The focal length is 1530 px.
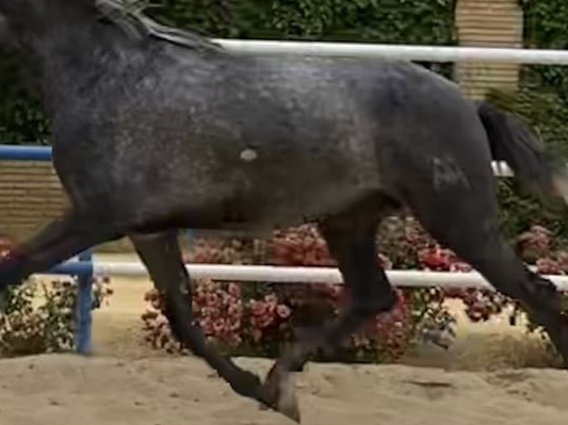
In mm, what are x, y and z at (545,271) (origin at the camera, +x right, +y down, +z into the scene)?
(1193, 268, 7019)

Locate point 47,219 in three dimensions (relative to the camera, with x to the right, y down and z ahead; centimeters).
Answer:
(-237, 8, 1530)

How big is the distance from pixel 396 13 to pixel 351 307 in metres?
10.3

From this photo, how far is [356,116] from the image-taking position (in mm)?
4936

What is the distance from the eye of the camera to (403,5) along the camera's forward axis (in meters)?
15.5

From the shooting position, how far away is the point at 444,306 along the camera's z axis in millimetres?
7556

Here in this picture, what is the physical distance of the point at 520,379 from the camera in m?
6.47

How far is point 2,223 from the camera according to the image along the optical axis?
15.4 m

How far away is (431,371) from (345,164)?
1972mm

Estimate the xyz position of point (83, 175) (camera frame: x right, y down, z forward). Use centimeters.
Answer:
(-63, -12, 481)

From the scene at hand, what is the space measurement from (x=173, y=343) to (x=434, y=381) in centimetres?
144

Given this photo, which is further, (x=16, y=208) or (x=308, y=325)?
(x=16, y=208)

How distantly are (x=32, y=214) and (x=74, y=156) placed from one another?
10636 millimetres

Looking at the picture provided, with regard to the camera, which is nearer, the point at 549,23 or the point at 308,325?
the point at 308,325

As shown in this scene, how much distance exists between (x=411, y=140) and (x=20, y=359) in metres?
2.34

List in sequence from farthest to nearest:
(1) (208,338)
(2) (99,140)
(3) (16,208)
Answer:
(3) (16,208) → (1) (208,338) → (2) (99,140)

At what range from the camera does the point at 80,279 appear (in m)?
6.76

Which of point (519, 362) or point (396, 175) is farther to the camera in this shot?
point (519, 362)

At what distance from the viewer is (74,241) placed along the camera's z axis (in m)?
4.77

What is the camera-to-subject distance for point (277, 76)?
4.97 meters

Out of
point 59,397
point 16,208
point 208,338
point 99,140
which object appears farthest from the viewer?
point 16,208

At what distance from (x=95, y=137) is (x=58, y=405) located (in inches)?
48.5

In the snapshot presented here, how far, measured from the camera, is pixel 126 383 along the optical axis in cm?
603
